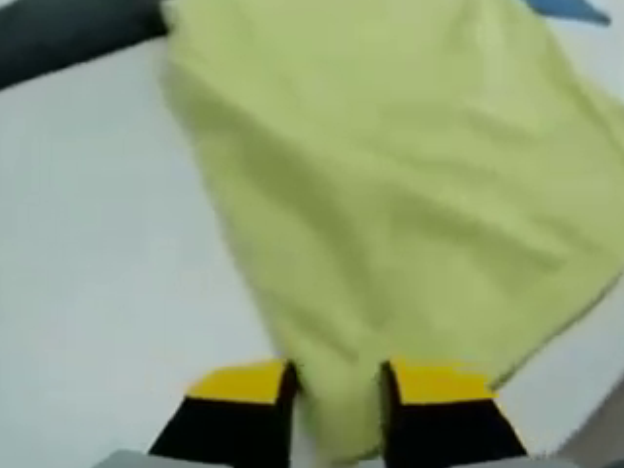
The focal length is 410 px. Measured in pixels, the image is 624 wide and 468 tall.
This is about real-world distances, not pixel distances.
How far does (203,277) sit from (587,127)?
0.276 m

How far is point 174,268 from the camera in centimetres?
14.8

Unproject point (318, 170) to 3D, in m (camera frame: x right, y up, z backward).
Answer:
(0.003, 0.026, -0.172)

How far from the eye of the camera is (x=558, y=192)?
0.660ft

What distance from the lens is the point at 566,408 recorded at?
0.136 metres

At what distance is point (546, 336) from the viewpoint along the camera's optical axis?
0.151 meters

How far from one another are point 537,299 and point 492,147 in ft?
0.303

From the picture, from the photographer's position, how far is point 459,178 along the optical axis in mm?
191

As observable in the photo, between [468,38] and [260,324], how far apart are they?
27.5 centimetres

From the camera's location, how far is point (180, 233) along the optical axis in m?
0.156

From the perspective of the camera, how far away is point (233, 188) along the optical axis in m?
0.169

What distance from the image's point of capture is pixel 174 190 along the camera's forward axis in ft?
0.547

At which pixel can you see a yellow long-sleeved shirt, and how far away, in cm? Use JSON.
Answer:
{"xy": [387, 123], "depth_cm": 20.6}

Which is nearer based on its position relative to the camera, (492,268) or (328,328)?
(328,328)

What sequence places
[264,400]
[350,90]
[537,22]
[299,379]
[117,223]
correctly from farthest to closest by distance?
[537,22]
[350,90]
[117,223]
[299,379]
[264,400]

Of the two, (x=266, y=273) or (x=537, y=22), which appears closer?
(x=266, y=273)

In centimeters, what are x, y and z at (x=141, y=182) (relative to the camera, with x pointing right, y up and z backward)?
(-7.3, 2.0, -16.6)

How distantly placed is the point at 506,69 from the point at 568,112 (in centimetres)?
5.8
